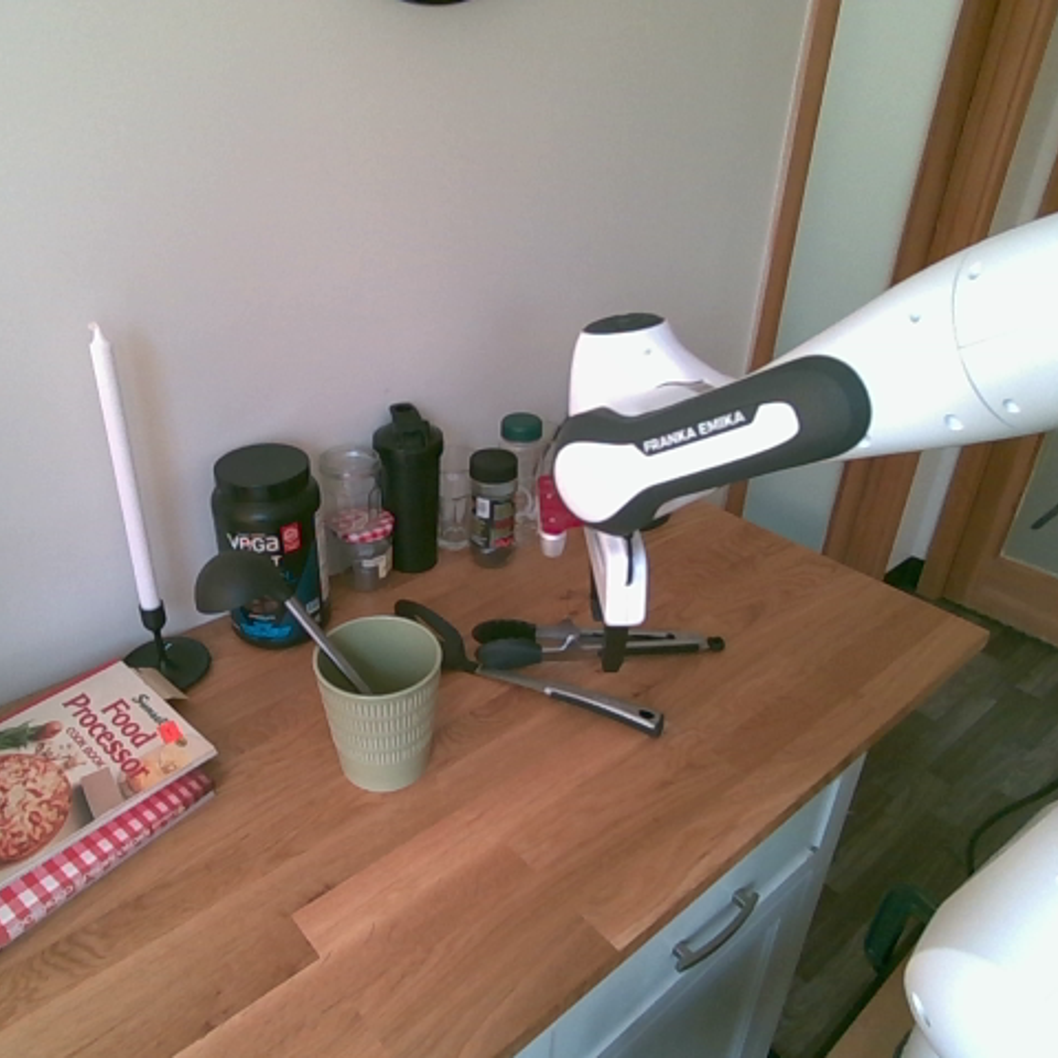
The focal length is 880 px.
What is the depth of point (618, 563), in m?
0.758
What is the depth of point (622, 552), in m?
0.752
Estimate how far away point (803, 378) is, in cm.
50.7
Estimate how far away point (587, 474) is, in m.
0.645
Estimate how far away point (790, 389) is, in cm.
51.3
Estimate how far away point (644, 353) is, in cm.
70.8
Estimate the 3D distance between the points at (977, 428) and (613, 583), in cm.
33.0
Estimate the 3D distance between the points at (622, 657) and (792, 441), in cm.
38.6
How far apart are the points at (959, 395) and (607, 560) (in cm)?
33.2
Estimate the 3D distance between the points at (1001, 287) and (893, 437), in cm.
9.6
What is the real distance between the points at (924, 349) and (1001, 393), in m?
0.045
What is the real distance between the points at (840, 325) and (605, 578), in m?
0.310
